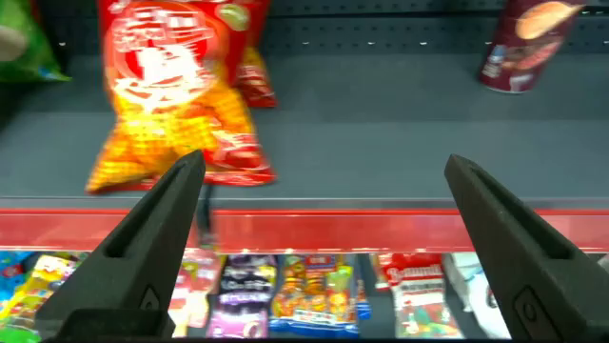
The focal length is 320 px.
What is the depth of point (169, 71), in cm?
20.9
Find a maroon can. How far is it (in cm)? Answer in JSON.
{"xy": [518, 48], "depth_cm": 29.4}
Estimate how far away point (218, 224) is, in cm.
22.1
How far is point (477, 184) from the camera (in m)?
0.107
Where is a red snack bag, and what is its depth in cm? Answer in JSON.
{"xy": [171, 95], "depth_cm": 20.7}
